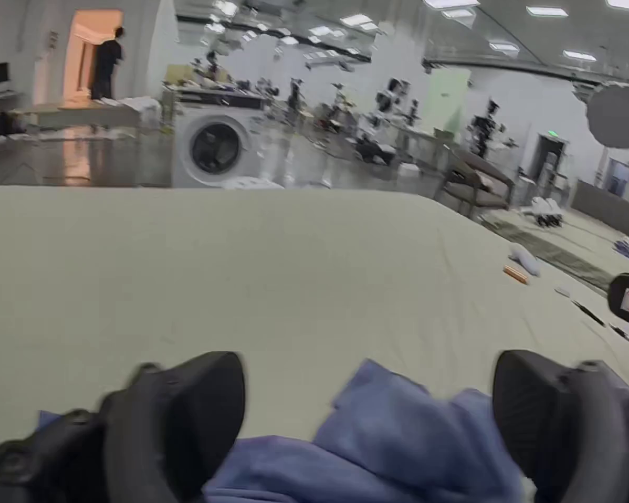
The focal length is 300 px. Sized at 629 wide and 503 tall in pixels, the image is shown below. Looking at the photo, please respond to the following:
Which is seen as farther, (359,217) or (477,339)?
(359,217)

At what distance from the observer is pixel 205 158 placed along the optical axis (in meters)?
1.928

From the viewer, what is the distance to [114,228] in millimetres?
563

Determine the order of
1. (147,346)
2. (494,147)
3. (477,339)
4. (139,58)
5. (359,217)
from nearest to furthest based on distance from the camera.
(147,346) < (477,339) < (359,217) < (494,147) < (139,58)

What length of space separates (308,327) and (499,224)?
1642 millimetres

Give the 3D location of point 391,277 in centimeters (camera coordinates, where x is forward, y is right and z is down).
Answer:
(57.6, 15.1, 5.3)

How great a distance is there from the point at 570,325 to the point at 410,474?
51.6 cm

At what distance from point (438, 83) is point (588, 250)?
16.611ft

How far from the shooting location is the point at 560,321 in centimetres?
48.0

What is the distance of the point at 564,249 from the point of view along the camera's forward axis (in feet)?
4.083

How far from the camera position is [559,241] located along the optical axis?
1.340 metres

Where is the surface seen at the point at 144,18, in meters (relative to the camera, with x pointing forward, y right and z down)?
(4.238, -3.783, -4.498)

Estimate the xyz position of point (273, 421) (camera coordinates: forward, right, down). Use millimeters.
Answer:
(286, -49, 180)

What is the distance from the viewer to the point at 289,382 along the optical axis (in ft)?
1.100

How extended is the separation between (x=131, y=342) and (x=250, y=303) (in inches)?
7.35

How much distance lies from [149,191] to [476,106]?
5562mm

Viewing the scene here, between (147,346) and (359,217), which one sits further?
(359,217)

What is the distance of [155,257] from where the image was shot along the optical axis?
0.510 m

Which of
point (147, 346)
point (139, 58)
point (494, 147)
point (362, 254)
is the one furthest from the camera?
point (139, 58)

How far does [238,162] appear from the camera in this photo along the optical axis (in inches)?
78.13

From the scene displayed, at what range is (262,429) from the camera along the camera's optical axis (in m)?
0.275

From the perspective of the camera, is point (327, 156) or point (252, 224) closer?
point (252, 224)

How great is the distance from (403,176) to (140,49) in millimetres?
5886
